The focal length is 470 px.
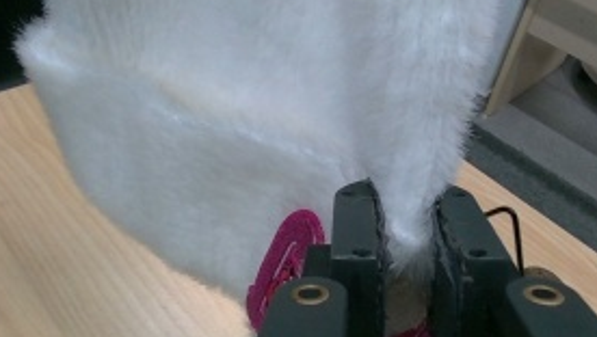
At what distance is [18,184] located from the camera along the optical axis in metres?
0.473

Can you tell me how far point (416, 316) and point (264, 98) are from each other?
0.224 feet

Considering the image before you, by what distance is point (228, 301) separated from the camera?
1.280ft

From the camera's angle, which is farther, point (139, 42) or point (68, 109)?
point (68, 109)

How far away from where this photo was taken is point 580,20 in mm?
1222

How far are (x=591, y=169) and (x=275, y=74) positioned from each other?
5.182 feet

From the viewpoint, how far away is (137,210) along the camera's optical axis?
0.181 metres

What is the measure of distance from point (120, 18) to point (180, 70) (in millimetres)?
28

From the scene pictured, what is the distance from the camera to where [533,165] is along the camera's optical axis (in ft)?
4.593

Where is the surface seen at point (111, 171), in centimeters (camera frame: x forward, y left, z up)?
(18.1, 6.7, -0.1)

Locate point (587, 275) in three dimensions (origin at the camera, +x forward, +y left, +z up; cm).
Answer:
(41.6, -27.8, -10.3)

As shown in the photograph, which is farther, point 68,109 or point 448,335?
point 68,109

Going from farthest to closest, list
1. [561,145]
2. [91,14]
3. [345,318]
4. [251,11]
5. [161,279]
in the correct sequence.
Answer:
[561,145] → [161,279] → [91,14] → [251,11] → [345,318]

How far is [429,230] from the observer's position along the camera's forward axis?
3.65 inches

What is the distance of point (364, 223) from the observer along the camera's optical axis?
0.277 ft

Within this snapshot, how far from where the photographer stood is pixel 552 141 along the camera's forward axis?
4.866 ft

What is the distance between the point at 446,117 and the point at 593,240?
137.5cm
